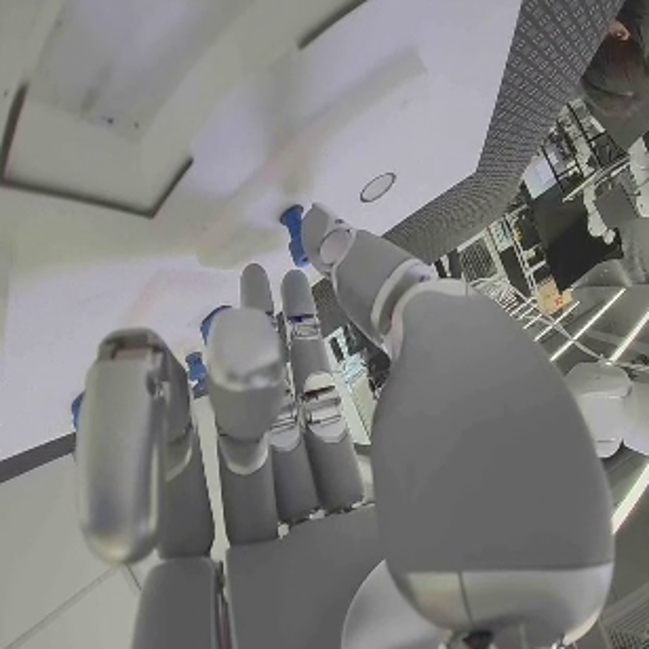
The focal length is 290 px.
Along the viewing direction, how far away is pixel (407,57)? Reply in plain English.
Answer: The camera sees pixel (407,57) at a depth of 8.0 cm.
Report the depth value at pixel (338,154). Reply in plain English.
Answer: Pixel (338,154) sits 11.2 cm from the camera.
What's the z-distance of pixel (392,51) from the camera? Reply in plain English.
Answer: Pixel (392,51) sits 7.5 cm from the camera.
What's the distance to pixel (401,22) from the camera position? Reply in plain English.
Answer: The estimated depth of pixel (401,22) from the camera is 6.6 cm.
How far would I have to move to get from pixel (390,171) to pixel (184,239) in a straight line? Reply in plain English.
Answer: The segment joining pixel (390,171) and pixel (184,239) has a length of 10.6 cm.
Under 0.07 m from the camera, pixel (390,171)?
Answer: no
